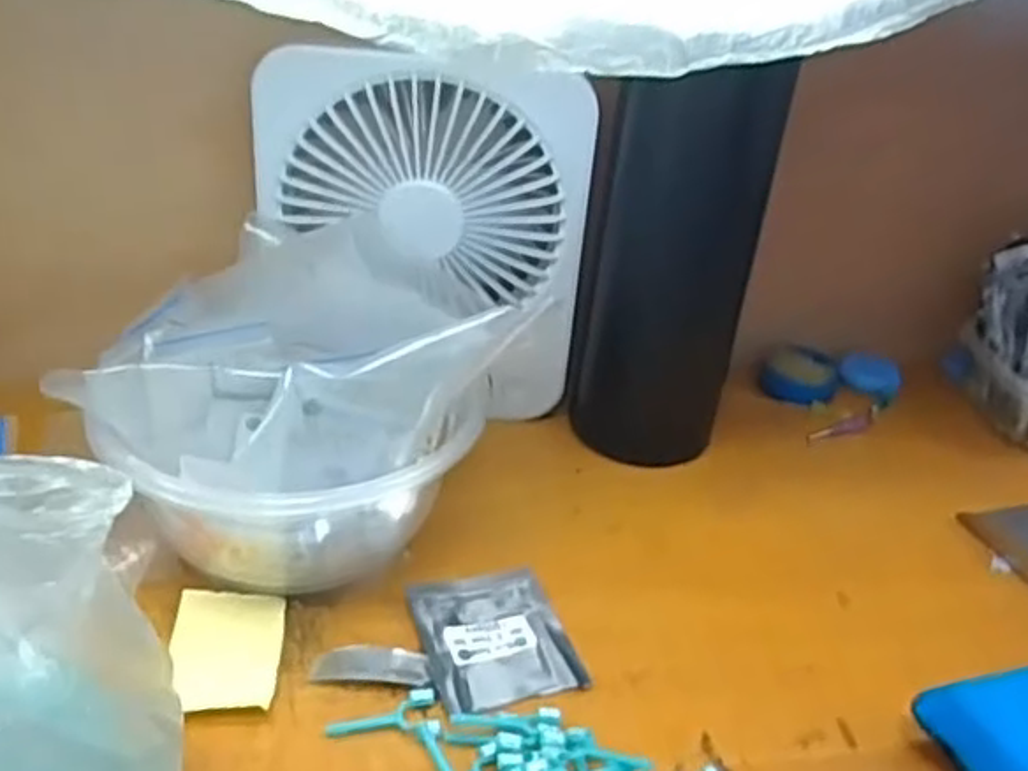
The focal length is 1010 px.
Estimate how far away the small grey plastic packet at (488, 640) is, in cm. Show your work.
Edge pixels: (430, 679), (573, 644)
Physical size ≈ 5.0 cm
Size in the image = √((573 − 430)² + (679 − 644)²) = 147 px
Depth = focal length × physical size ÷ size in the image = 1010 × 5.0 ÷ 147 = 34.4 cm
